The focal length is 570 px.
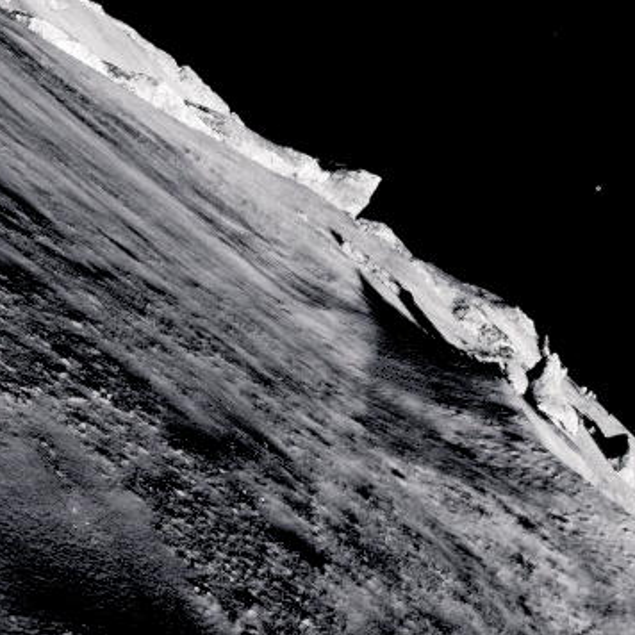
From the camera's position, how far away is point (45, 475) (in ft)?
9.19

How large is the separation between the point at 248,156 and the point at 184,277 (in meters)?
32.7

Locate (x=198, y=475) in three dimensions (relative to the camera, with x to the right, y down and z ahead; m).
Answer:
(-0.85, 1.10, 4.32)

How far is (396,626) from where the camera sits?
5.08m

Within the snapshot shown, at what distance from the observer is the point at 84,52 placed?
30106 millimetres

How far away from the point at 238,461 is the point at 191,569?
215cm

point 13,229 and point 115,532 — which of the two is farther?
point 13,229

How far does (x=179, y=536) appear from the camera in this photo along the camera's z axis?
11.0 feet

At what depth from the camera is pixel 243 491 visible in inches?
187

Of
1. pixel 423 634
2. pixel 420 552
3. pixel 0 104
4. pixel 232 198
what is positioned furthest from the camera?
pixel 232 198

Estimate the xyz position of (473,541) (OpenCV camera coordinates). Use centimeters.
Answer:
(292, 408, 1133)

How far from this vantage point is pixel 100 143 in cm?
1608

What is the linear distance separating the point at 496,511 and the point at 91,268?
35.0ft

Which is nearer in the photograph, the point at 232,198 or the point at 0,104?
the point at 0,104

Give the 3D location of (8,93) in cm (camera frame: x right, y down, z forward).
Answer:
(-665, -484, 1176)

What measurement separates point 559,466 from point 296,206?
2529cm

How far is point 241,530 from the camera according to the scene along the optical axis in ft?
13.6

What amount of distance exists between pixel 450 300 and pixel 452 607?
44272 mm

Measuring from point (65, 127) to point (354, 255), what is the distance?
26.8 meters

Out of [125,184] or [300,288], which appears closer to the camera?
[125,184]

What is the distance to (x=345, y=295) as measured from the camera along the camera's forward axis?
97.7ft

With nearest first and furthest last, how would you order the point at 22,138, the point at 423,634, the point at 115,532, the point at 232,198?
the point at 115,532 < the point at 423,634 < the point at 22,138 < the point at 232,198

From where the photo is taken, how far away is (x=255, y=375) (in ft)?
29.4
